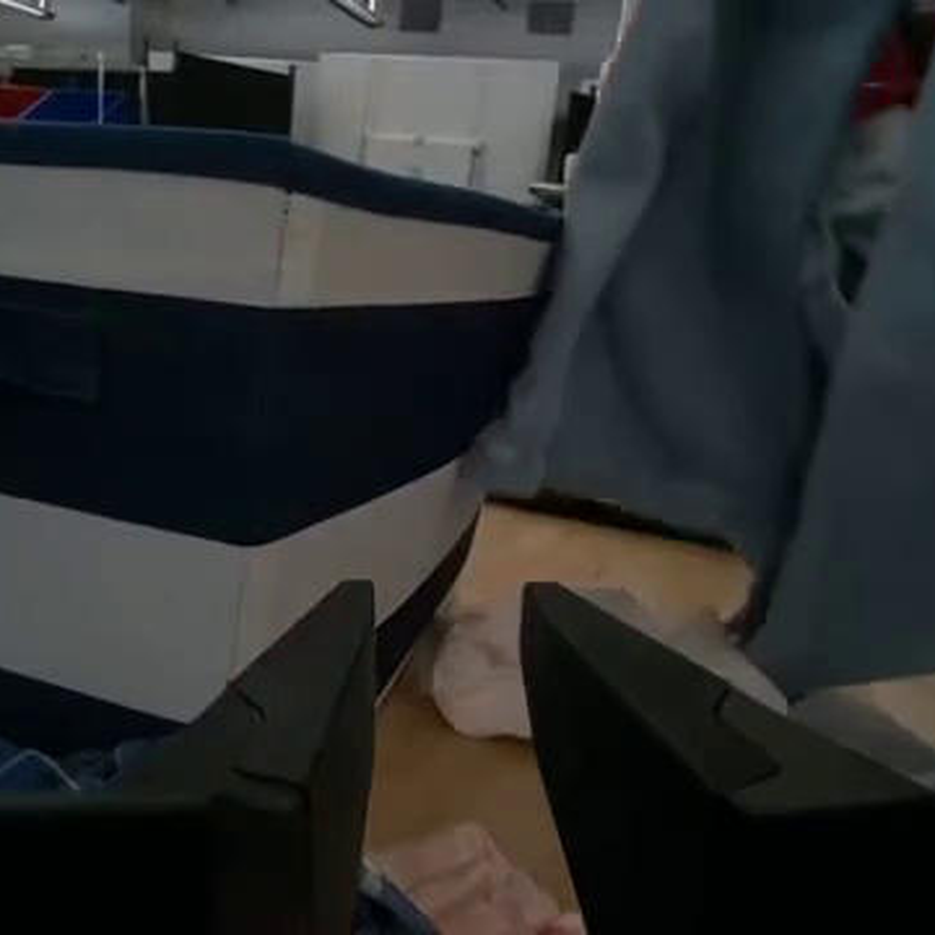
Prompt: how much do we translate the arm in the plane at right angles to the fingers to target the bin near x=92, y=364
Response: Just 8.3 cm to the left and 0.9 cm up.

